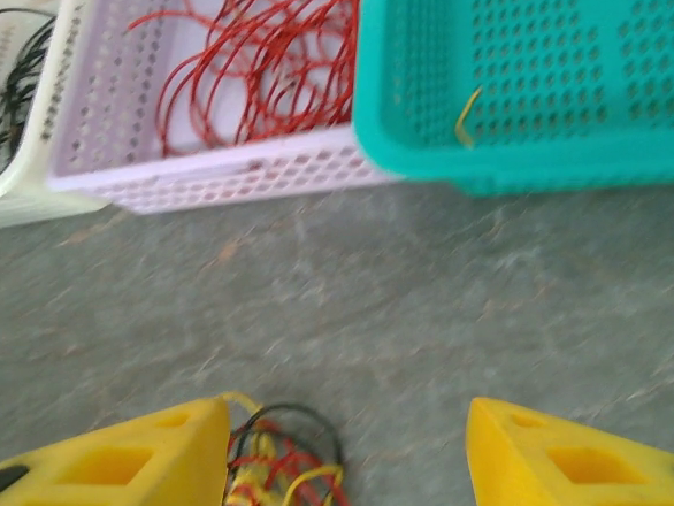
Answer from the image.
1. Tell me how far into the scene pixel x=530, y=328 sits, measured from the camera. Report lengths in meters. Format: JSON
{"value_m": 0.250}
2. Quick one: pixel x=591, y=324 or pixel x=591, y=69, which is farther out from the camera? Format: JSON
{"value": "pixel x=591, y=69"}
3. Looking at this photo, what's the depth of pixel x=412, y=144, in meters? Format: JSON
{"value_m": 0.233}
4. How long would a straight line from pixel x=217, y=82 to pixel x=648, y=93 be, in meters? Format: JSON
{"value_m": 0.315}
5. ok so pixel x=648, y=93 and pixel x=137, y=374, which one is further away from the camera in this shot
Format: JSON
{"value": "pixel x=137, y=374"}
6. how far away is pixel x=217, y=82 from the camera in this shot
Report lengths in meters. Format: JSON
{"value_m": 0.381}
